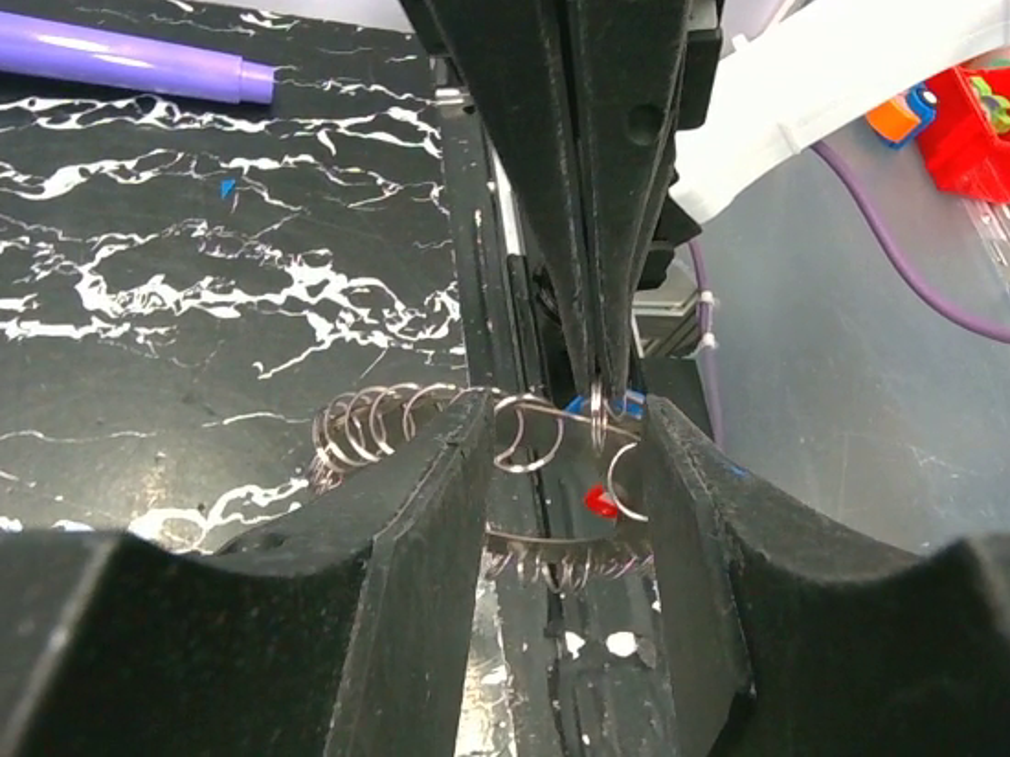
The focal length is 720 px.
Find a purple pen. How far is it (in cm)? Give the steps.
Position in the image: (39, 48)
Endpoints: (131, 88), (139, 37)
Size in the image = √((139 − 131)² + (88 − 37)²) = 52 px
Physical size ≈ 3.2 cm
Depth = focal length × physical size ÷ size in the image = 720 × 3.2 ÷ 52 = 44.3 cm
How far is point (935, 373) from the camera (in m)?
0.60
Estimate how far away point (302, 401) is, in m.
0.41
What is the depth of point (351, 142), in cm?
51.2
